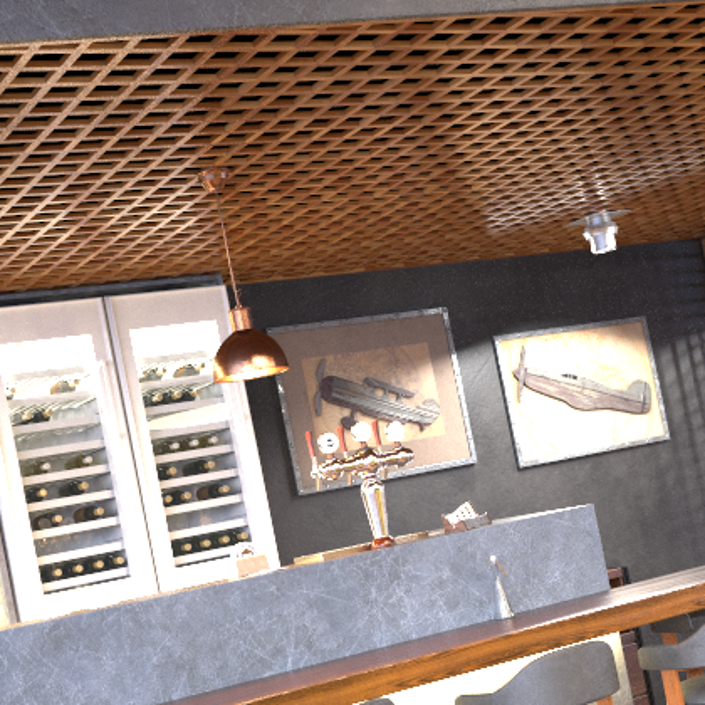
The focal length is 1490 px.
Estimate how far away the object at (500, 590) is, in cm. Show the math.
Opposite edges: (494, 555), (507, 619)
Actual size: about 21.5 cm
Size in the image = sqrt((507 - 494)^2 + (619 - 555)^2) = 65 px
Depth = focal length * actual size / size in the image = 1490 * 21.5 / 65 = 492.8 cm
